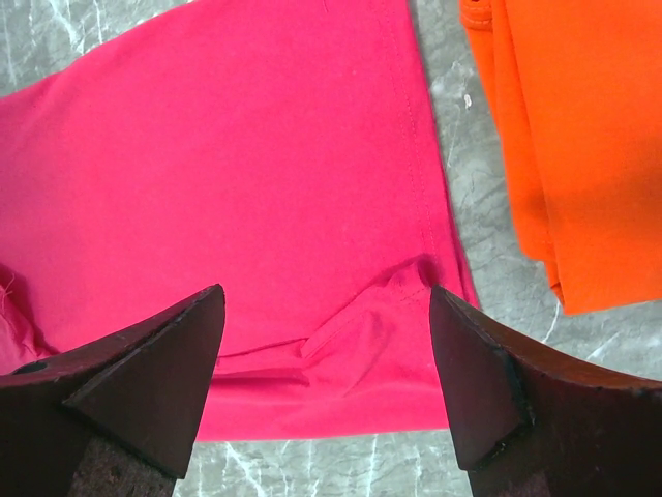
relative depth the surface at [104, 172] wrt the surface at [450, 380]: 191 mm
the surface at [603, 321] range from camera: 245 mm
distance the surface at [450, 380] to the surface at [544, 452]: 54 mm
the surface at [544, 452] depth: 65 mm
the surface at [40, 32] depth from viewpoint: 295 mm
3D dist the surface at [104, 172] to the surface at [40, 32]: 108 mm
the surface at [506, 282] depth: 254 mm
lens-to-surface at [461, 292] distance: 259 mm
